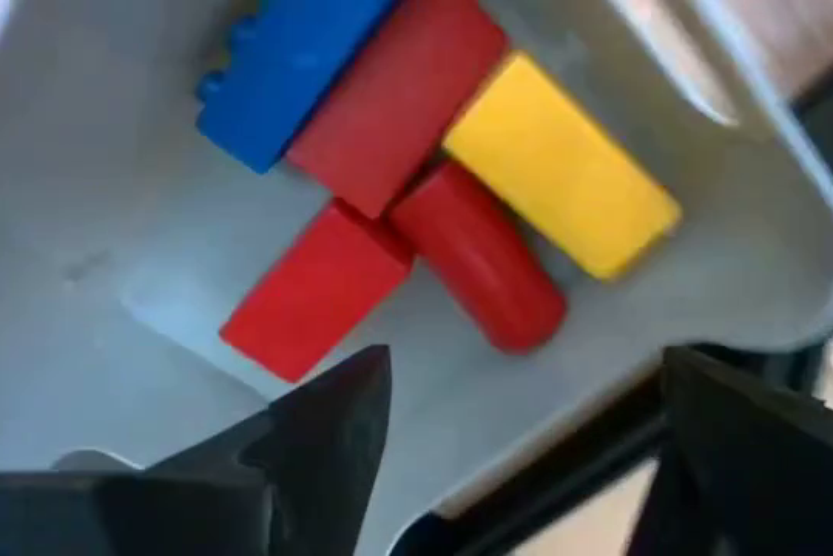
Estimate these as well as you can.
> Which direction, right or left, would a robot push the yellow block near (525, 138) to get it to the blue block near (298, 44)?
Left
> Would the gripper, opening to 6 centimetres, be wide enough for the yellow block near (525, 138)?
Yes
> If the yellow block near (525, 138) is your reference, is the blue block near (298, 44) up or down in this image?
Up
